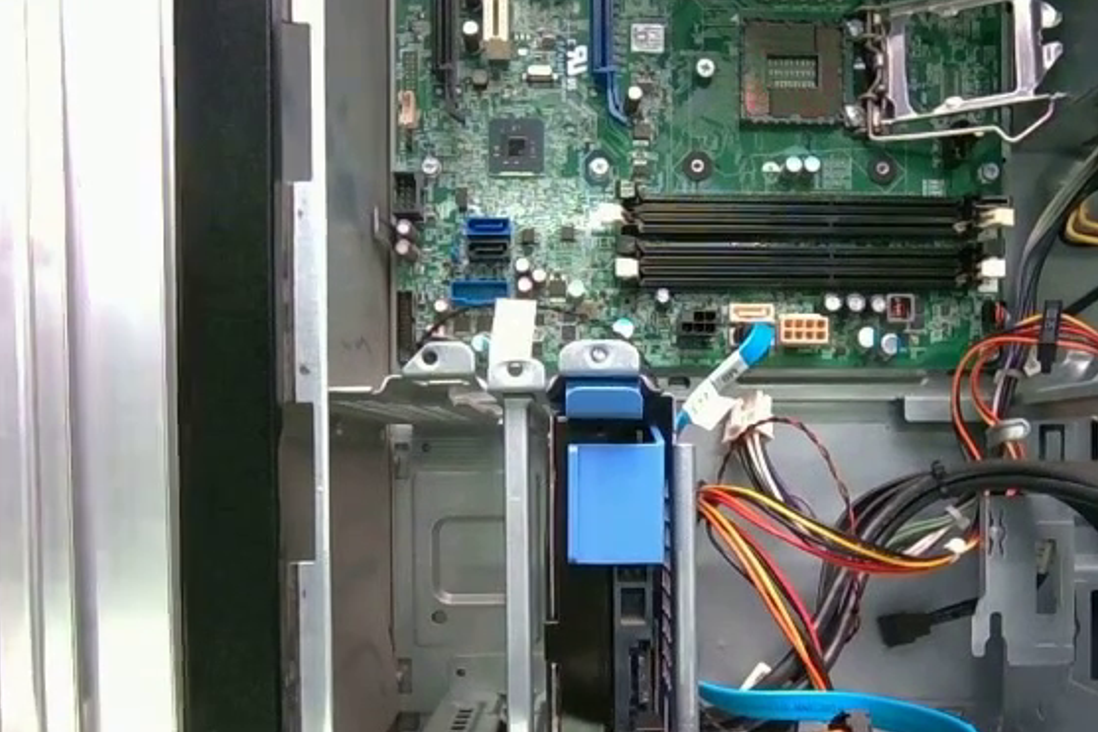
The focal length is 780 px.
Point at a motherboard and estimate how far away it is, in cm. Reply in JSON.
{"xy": [641, 158], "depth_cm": 30.9}
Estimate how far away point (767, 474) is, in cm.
29.7
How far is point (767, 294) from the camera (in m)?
0.310
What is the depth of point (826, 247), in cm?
30.6
